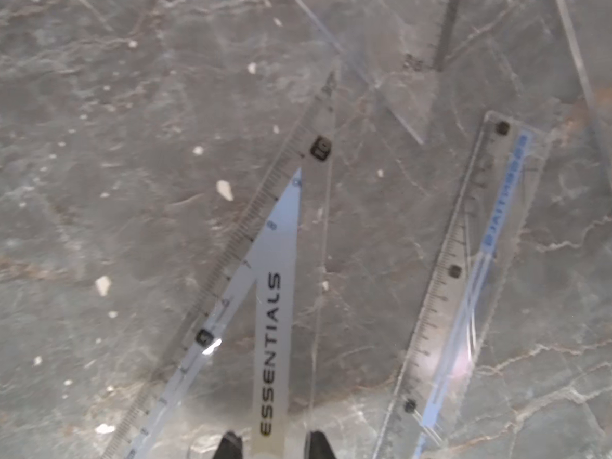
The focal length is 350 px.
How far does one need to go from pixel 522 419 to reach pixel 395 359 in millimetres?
59

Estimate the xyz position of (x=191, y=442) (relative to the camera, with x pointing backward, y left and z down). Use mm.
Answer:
(-120, 42, 72)

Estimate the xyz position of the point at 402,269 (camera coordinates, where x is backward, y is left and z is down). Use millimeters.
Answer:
(-130, -34, 14)

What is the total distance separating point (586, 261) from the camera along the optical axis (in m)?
0.143

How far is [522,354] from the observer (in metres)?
0.141

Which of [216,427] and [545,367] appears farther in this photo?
[545,367]

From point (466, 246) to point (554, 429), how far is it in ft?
0.268

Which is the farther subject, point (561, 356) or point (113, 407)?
point (561, 356)

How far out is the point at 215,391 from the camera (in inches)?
4.75

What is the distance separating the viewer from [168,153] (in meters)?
0.113

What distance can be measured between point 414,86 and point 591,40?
0.223 feet

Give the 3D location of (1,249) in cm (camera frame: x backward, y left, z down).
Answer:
(-10.5, 9.9, 0.6)

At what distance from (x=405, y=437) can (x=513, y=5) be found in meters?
0.151

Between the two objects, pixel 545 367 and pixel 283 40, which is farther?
pixel 545 367

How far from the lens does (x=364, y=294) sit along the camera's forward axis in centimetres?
12.8

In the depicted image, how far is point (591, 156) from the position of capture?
0.140 m

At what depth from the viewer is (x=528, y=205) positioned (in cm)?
13.7

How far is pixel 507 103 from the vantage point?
133 millimetres

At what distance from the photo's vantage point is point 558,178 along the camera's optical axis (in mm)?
139

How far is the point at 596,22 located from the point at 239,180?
0.452ft

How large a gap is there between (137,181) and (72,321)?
0.161 feet
